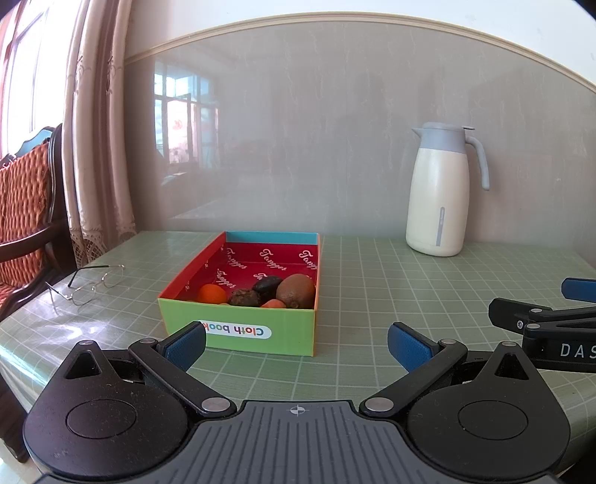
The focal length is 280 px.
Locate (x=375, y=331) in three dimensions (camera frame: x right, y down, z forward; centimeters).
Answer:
(9.2, 8.8, 31.3)

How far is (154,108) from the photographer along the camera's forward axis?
24.37 inches

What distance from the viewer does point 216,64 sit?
55.7 centimetres

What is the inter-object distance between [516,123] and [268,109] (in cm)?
62.8

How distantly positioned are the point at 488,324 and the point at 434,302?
0.089 m

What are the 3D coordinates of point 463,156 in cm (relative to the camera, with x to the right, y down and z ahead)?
(32.0, -19.5, 44.7)

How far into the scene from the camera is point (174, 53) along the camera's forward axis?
1.816 feet

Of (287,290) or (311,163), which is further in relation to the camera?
(311,163)

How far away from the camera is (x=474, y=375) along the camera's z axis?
0.081m

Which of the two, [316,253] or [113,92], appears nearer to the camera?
[316,253]

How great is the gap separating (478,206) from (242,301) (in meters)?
0.595

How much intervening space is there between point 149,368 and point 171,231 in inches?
26.95

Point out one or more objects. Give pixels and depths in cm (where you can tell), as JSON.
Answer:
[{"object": "brown kiwi", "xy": [296, 291], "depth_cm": 32.0}, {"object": "dark wrinkled fruit", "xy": [244, 298], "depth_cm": 32.9}, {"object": "dark plum-like fruit", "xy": [266, 285], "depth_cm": 35.5}, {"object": "colourful open box", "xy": [238, 331], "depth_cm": 26.6}, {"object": "cream thermos jug", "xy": [441, 194], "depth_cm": 46.8}, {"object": "chair", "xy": [26, 209]}]

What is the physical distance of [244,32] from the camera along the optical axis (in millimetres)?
516

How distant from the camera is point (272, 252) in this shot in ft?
1.589

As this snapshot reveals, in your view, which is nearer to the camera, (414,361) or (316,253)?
(414,361)

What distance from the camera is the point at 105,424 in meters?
0.044

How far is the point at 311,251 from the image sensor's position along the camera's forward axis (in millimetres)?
477
